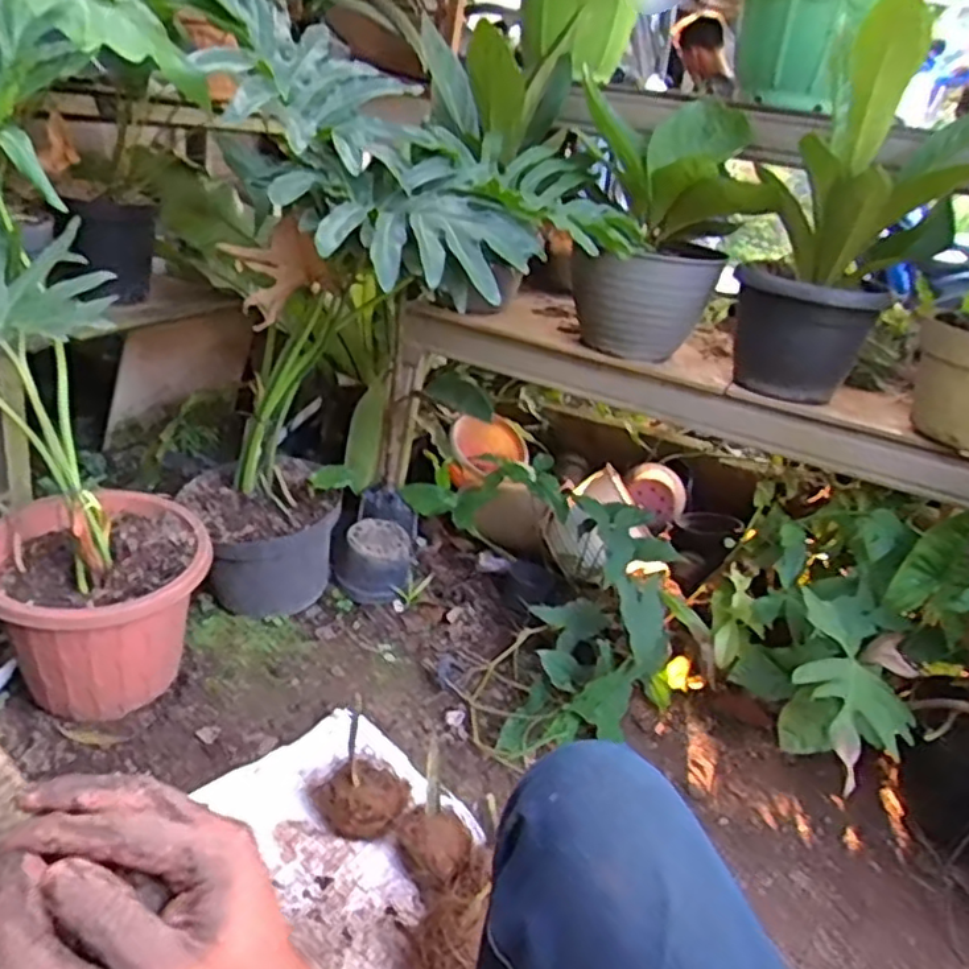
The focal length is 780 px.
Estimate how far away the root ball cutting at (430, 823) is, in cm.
91.8
